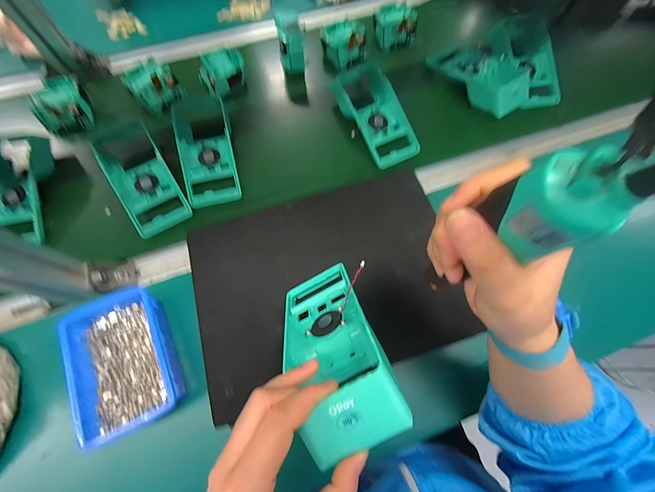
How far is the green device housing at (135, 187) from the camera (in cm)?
43.7
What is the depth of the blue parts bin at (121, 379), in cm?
34.0
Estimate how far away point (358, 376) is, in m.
0.246
